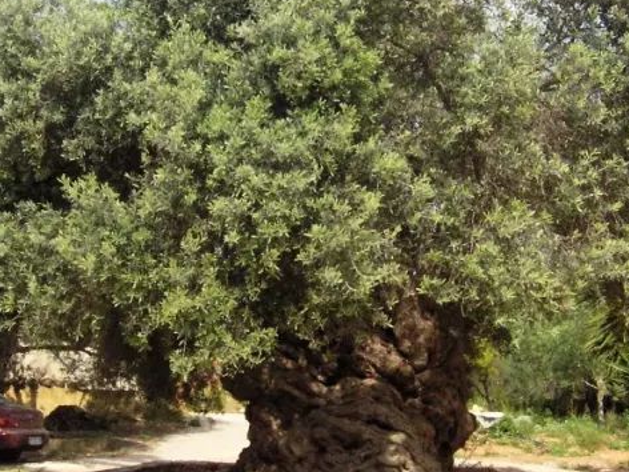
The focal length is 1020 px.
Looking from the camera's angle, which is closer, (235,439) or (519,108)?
(519,108)

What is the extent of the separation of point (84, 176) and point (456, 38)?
13.0 ft

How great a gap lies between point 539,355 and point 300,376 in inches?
709

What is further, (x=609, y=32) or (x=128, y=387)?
(x=128, y=387)

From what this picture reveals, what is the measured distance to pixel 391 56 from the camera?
401 inches

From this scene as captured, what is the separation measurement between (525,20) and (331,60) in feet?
8.77

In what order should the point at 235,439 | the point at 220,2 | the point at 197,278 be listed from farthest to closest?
the point at 235,439, the point at 220,2, the point at 197,278

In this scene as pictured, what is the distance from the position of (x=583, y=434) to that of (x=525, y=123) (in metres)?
14.9

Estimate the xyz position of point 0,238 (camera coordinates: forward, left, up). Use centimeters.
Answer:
(986, 308, -2)

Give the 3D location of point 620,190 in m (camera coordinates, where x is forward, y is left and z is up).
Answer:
(10.52, -3.07, 0.46)

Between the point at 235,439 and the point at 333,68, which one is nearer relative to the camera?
the point at 333,68

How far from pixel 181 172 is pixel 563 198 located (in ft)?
12.4

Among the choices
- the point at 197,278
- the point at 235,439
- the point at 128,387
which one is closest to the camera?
the point at 197,278

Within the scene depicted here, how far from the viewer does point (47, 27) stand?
10344 mm

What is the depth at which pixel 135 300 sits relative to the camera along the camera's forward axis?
9.06 m

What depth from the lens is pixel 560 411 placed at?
28809mm

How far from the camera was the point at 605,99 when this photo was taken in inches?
414

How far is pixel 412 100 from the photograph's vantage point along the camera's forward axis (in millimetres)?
10156

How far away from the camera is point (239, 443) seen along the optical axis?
993 inches

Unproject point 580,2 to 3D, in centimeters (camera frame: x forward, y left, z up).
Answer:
(1079, -274, 242)

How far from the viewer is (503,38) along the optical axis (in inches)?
408

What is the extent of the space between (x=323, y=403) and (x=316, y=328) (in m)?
1.74

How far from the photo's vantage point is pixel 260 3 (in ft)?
31.1
